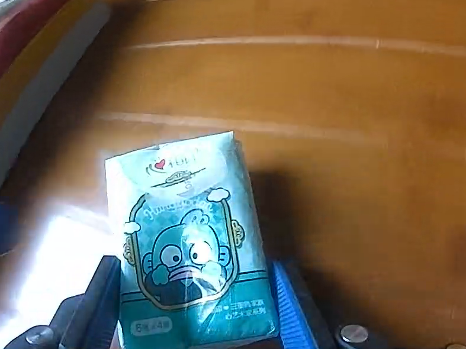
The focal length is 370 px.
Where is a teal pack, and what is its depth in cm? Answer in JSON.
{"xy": [196, 288], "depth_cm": 10.7}
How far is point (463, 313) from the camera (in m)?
0.091
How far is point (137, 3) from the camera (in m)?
0.298
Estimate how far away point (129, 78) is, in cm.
23.3
